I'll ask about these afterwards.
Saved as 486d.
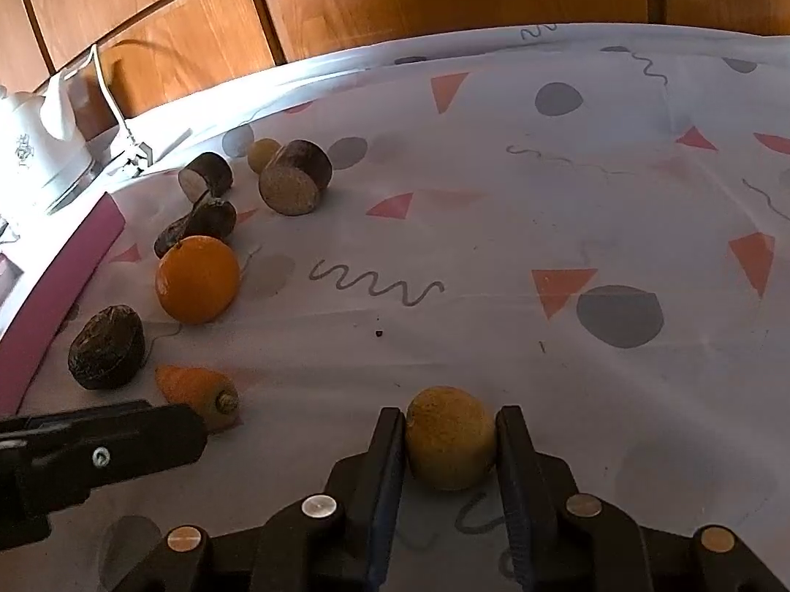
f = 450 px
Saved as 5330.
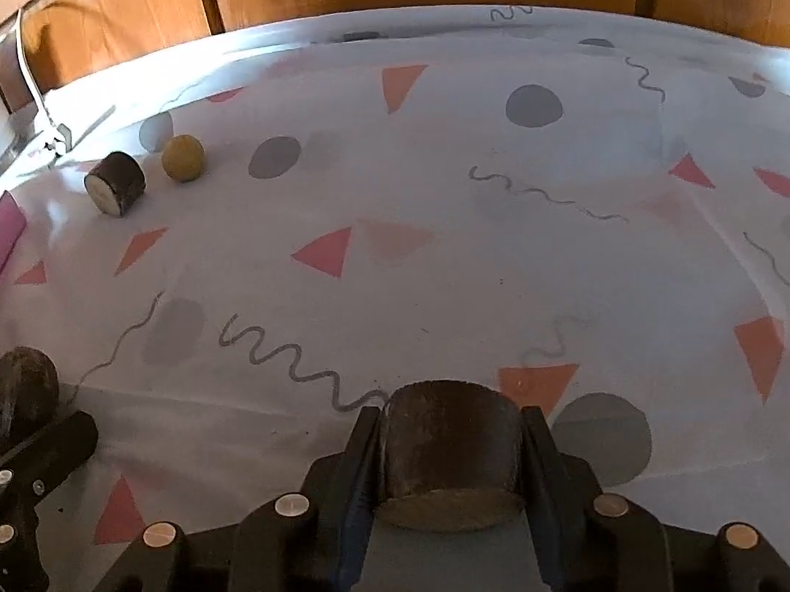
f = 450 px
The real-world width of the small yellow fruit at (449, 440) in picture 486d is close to twenty-two millimetres.
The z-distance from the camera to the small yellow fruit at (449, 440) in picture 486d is one hundred four millimetres.
